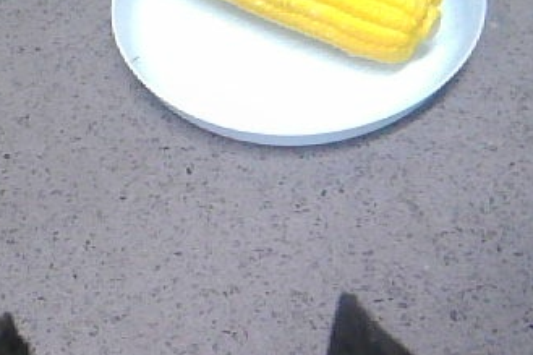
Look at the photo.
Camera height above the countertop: 29.2 centimetres.
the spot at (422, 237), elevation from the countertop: 0.0 centimetres.
